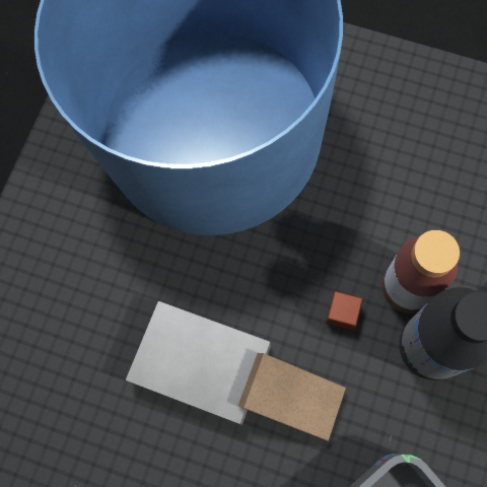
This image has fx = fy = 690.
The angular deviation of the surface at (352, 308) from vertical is 90 degrees.
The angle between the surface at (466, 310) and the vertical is 90 degrees.
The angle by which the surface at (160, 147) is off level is 0 degrees.
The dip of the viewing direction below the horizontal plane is 74 degrees.
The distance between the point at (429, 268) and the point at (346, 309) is 4 in.
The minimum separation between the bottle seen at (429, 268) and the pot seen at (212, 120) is 4 in.
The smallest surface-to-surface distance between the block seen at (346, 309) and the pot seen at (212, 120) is 3 in.
